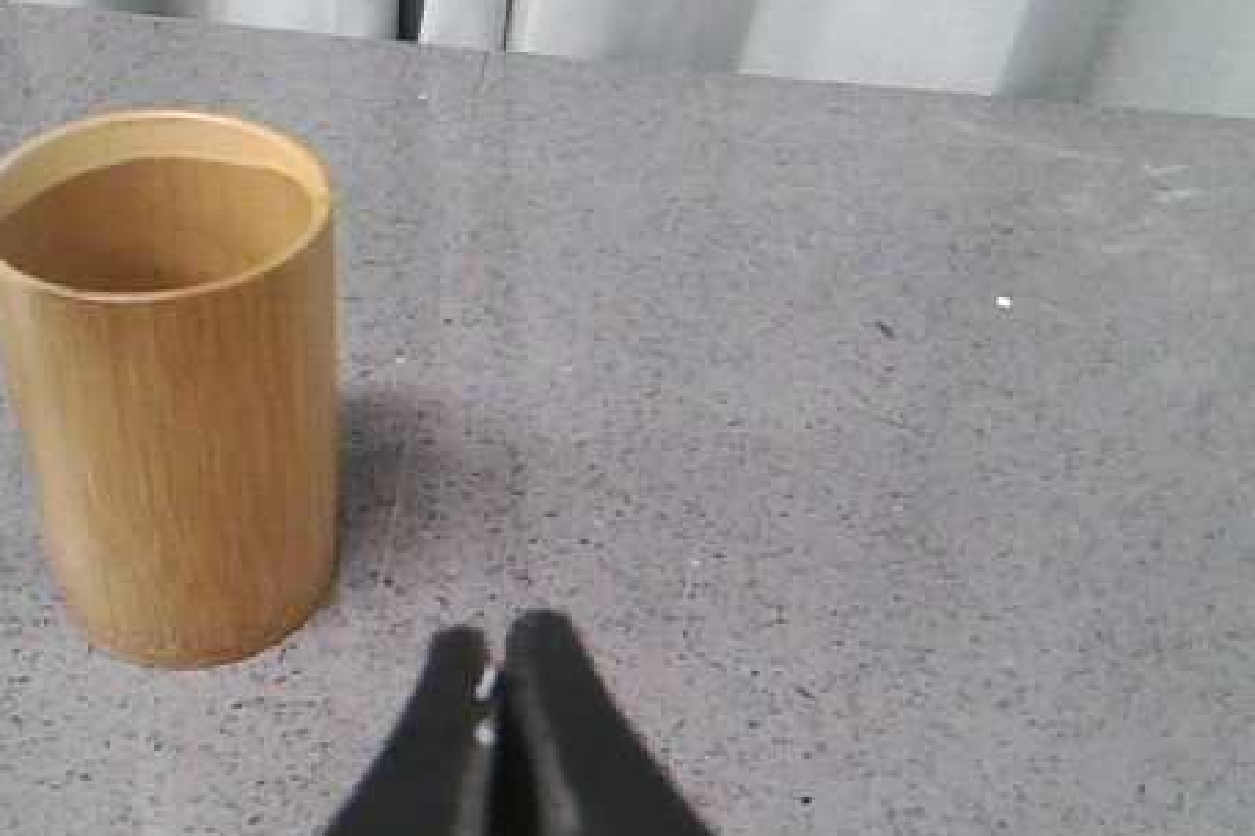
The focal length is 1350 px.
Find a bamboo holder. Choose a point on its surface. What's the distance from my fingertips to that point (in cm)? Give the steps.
Where the fingertips would meet: pixel (531, 724), depth ~ 11.7 cm
Bamboo holder: pixel (155, 246), depth ~ 35.9 cm
Ahead = object depth - fingertip depth = 35.9 - 11.7 = 24.2 cm
Right of the fingertips ~ -9.3 cm
Down from the fingertips ~ -6.0 cm
Distance = sqrt(ahead**2 + right**2 + down**2) = sqrt(24.2**2 + (-9.3)**2 + (-6.0)**2) = 26.6 cm
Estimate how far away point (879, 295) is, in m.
0.520
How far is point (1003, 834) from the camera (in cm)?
34.5
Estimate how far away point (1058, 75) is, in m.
0.662
